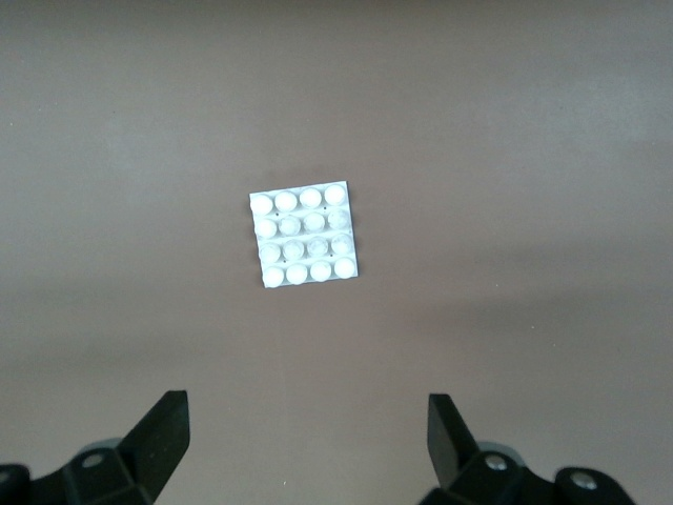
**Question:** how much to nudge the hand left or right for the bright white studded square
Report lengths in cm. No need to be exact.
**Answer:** Left: 3 cm

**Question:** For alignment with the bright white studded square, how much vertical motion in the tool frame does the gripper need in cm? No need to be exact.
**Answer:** Up: 6 cm

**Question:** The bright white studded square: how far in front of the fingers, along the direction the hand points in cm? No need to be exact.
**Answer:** 38 cm

